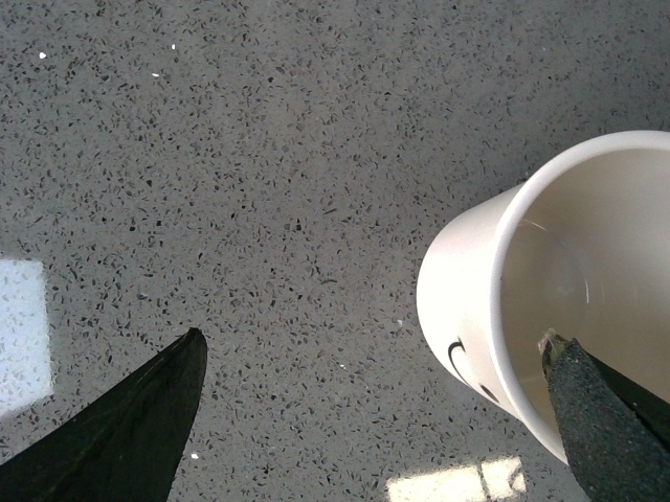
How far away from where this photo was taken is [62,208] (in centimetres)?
17.9

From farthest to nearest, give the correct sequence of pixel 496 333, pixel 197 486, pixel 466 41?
pixel 466 41 > pixel 197 486 > pixel 496 333

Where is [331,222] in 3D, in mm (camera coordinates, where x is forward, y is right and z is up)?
(188, -1, 16)

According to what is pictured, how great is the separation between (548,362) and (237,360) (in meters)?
0.124

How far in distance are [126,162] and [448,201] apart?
146mm

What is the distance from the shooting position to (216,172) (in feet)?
0.607

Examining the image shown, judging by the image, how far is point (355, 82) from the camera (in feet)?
0.638

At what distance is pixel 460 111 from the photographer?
0.198 meters

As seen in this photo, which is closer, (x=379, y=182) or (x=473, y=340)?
(x=473, y=340)

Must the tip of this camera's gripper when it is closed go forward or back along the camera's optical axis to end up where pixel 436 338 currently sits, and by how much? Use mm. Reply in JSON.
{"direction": "forward", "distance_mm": 60}

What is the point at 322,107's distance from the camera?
0.192 m

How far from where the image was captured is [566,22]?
0.680 ft

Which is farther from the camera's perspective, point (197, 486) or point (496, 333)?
point (197, 486)

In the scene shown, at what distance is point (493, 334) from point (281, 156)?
4.94 inches

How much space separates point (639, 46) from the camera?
0.210 m

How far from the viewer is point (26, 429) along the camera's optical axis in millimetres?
171

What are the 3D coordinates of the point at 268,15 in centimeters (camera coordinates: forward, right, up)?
(19.4, -3.1, 11.4)

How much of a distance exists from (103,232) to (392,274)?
0.127 m

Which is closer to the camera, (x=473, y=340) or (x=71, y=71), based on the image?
(x=473, y=340)

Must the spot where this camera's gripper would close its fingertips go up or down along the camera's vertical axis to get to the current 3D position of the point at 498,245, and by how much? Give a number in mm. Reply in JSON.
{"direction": "up", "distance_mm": 24}

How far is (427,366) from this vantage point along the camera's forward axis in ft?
0.613

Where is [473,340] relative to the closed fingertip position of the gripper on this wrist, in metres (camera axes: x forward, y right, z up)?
(0.012, 0.029, -0.001)

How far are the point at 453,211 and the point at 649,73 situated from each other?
12.7cm

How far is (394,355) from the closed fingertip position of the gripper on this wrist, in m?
0.089

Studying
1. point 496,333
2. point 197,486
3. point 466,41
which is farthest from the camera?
point 466,41

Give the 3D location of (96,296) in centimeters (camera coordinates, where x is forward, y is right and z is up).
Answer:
(17.7, -10.1, -1.7)

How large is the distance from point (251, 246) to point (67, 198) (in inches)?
3.23
